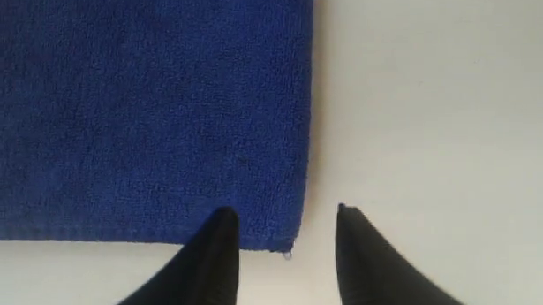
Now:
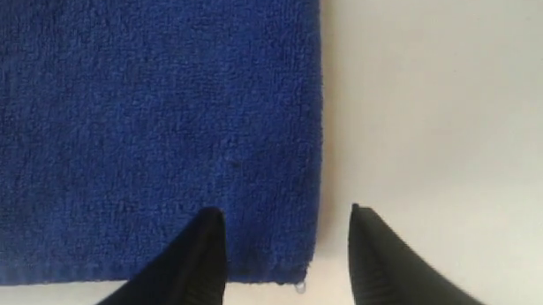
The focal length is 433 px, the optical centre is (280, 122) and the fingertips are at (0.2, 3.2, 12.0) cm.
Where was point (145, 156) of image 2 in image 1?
[176, 151]
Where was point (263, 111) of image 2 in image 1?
[265, 122]
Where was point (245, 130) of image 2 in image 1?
[252, 135]
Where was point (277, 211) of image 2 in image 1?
[272, 198]
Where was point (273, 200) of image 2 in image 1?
[269, 189]
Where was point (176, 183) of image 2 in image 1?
[198, 172]
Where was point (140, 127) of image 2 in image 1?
[174, 129]
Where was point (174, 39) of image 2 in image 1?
[203, 65]
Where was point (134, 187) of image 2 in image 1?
[167, 173]
